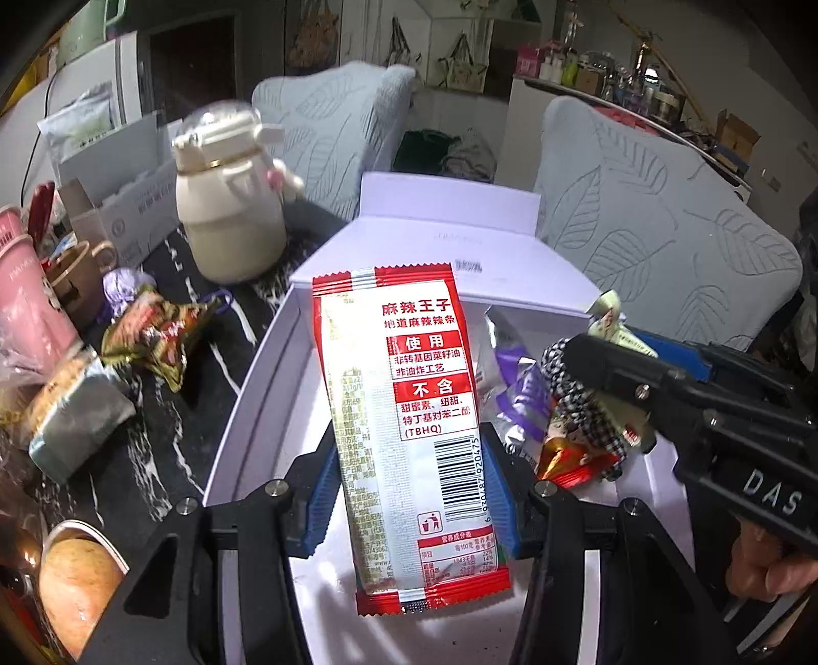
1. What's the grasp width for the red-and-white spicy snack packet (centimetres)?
4.8 cm or so.
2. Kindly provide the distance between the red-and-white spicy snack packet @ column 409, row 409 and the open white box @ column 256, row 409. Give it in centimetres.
Around 8.3 cm.
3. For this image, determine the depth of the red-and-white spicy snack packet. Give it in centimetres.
Somewhere near 10.4 cm.
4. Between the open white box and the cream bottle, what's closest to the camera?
The closer one is the open white box.
